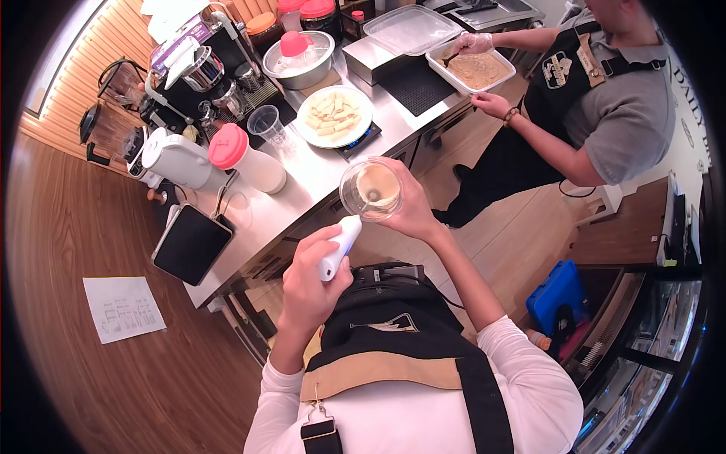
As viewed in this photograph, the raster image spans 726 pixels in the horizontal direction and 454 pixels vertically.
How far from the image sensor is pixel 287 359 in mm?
282

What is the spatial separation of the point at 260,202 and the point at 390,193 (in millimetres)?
448

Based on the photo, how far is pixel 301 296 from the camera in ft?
0.73

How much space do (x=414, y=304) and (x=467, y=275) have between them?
105 mm

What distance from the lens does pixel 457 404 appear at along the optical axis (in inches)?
6.29

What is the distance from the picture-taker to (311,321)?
10.04 inches

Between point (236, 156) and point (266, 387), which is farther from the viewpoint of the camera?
point (236, 156)

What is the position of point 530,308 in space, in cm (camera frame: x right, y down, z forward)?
(96.9, 48.1, 102.0)

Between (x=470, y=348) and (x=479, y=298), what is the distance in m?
0.13

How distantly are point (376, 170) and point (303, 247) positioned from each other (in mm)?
218

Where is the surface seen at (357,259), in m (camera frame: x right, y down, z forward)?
(-0.029, 0.201, 1.353)

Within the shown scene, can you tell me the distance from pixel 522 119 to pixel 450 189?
0.92 meters

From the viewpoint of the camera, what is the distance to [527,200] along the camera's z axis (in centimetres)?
128.2

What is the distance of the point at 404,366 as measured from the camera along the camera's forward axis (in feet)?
0.65

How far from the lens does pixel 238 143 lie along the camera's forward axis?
1.250 feet

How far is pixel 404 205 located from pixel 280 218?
1.471ft

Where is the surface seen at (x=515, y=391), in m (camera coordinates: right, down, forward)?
(0.153, 0.167, 0.150)

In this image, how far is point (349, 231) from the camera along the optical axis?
27.5 centimetres

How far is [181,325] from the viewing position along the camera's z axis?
1.936ft
